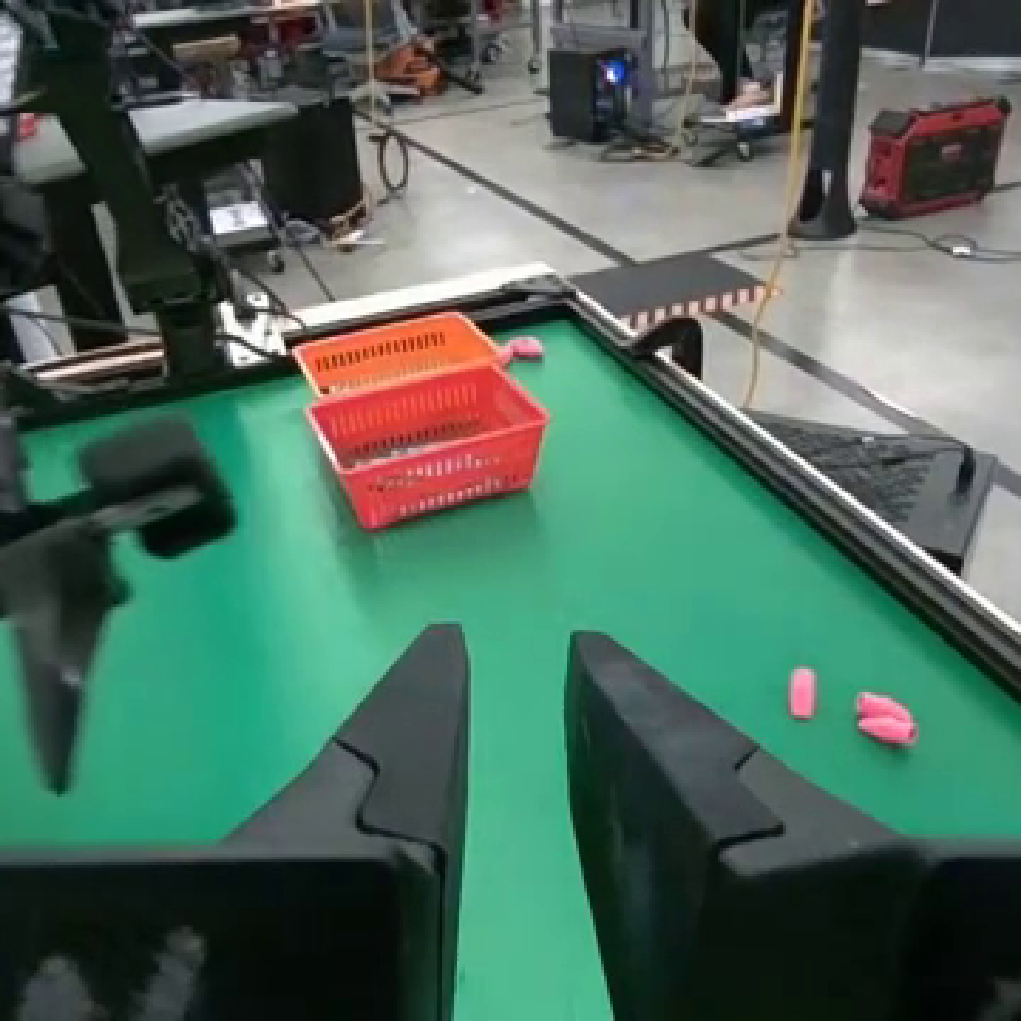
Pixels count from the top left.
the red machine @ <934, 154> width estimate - 0.51 m
